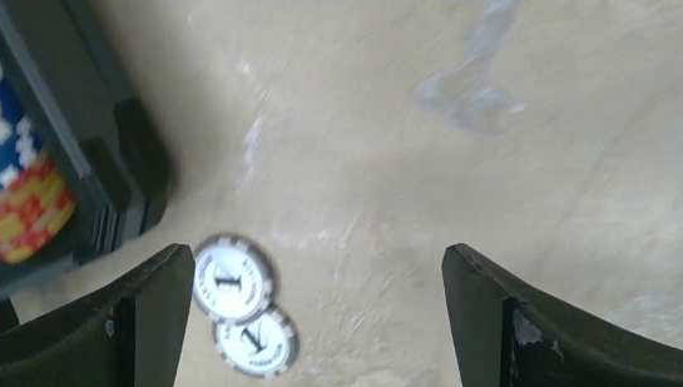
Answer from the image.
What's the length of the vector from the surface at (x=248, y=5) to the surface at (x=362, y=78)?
~5.0 cm.

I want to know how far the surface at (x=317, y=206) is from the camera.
~21.6 cm.

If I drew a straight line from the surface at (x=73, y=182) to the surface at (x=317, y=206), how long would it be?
~8.9 cm.

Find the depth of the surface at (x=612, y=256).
~19.4 cm.

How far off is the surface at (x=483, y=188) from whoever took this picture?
~19.8 cm.

